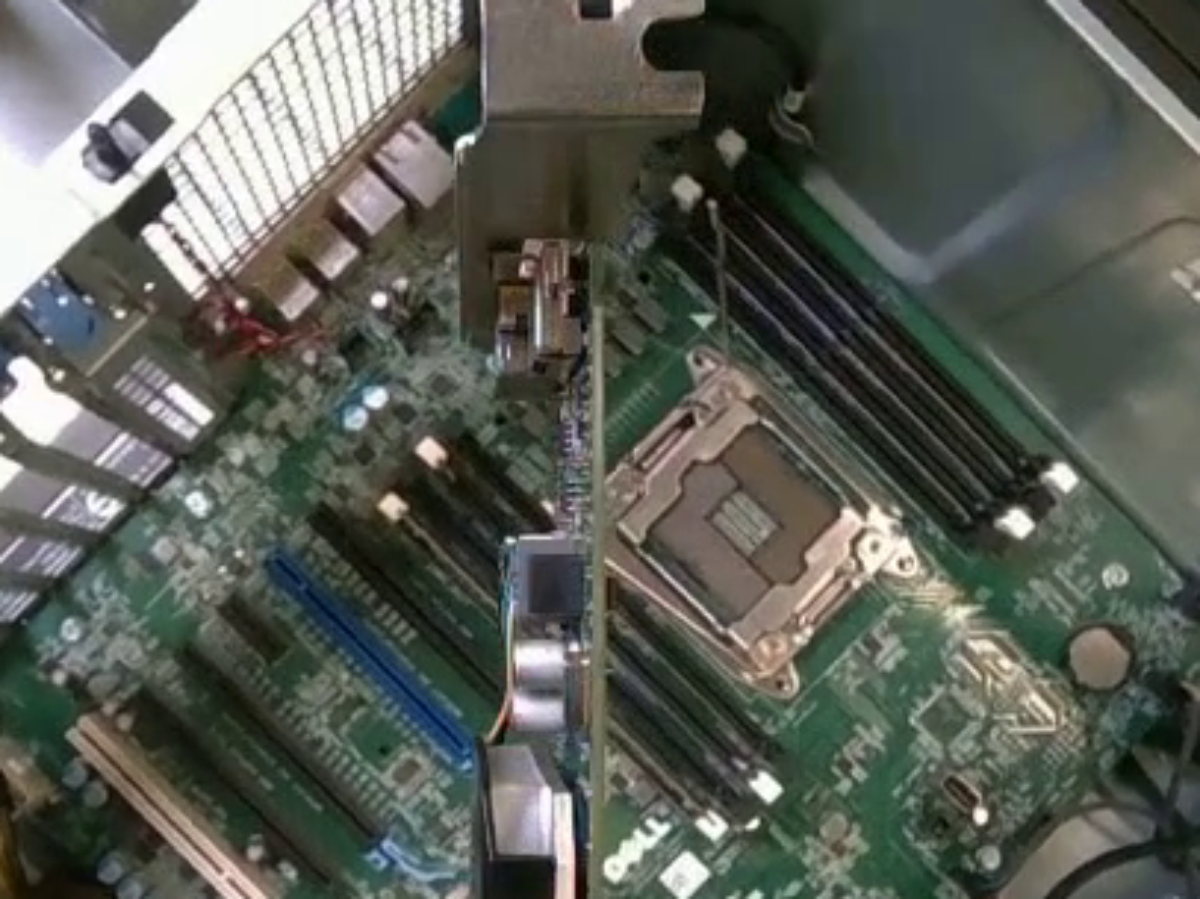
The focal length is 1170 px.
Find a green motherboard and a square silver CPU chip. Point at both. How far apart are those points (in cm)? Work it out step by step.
Green motherboard: at (939, 738), depth ≈ 37.7 cm
Square silver CPU chip: at (750, 532), depth ≈ 37.6 cm
Gap across the image ≈ 9.1 cm
Depth gap = 37.7 − 37.6 = 0.1 cm
Total distance = √(gap across the image² + depth gap²) = √(9.1² + 0.1²) = 9.1 cm
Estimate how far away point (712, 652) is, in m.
0.376
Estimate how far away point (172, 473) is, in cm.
38.1
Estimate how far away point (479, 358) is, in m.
0.377
